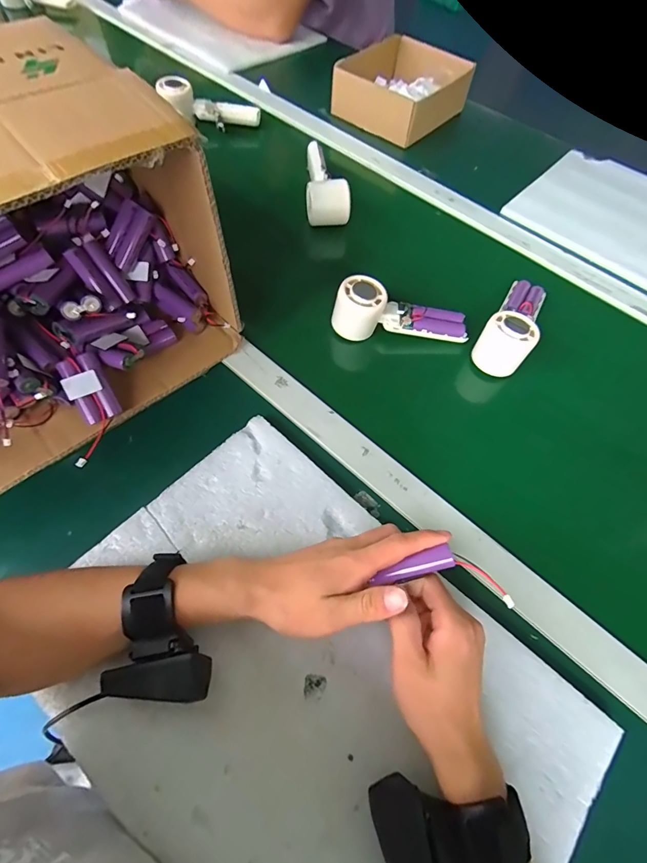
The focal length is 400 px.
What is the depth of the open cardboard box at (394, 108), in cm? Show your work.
Endpoints: (334, 64), (458, 114)
True size ~ 24.6 cm
Size in the image = sqrt((458 - 334)**2 + (114 - 64)**2) = 134 px
Depth = focal length * true size / size in the image = 400 * 24.6 / 134 = 73.4 cm
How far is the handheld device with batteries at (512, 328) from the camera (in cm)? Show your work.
Endpoints: (541, 287), (484, 373)
True size ~ 12.6 cm
Size in the image = sqrt((541 - 484)**2 + (373 - 287)**2) = 103 px
Depth = focal length * true size / size in the image = 400 * 12.6 / 103 = 48.9 cm
